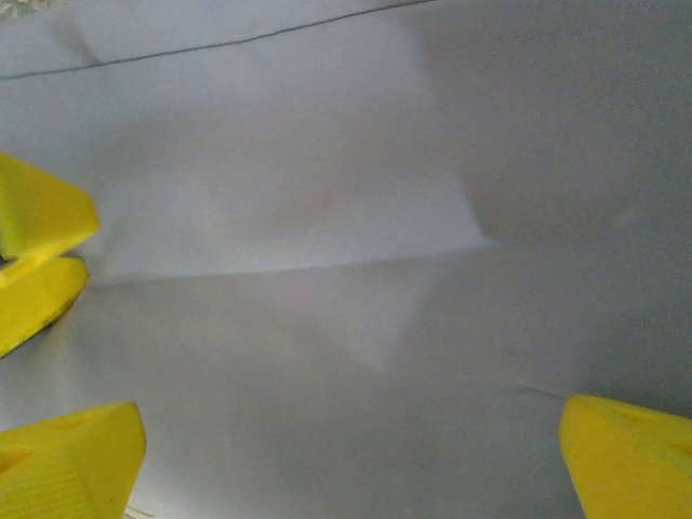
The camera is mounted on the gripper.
**Question:** Let me know how far beyond pixel (497, 498) pixel (47, 368) sits along the viewing direction. In millimetres, please. Leave out the unit.
**Answer:** 129

**Question:** Need the closer of pixel (638, 266) and pixel (151, 144) to the camera.
**Answer:** pixel (638, 266)

**Question:** Let me know the depth of pixel (496, 138). In millimetres, please. Leave out the unit.
**Answer:** 124

**Question:** Give the depth of pixel (132, 151) relative to the camera. In millimetres, please. Leave out the unit.
**Answer:** 209

**Question:** Pixel (497, 498) from pixel (642, 190), distance (millimetres)? Leave out the unit.
**Answer:** 96

